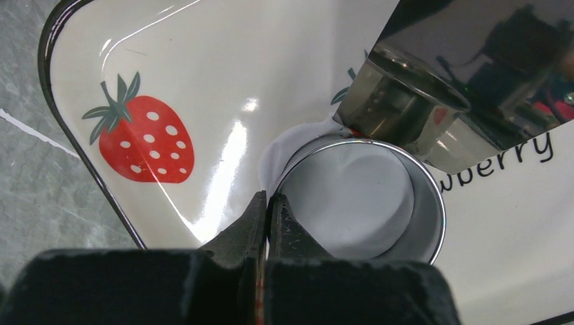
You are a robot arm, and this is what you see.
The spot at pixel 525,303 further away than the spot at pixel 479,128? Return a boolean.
true
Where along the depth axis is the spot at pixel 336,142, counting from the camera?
146 mm
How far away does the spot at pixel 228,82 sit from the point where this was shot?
156 mm
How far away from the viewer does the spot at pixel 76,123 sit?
165 mm
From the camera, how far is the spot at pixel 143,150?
167 mm
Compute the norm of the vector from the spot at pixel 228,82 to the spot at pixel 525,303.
225 mm
